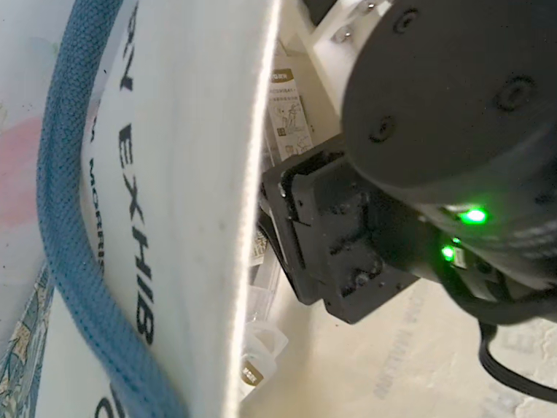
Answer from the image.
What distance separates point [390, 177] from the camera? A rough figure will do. 0.11 m
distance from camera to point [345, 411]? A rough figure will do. 0.31 m
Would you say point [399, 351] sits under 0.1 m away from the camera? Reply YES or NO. NO
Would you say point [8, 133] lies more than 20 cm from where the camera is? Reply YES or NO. YES
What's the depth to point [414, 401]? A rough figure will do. 0.32 m
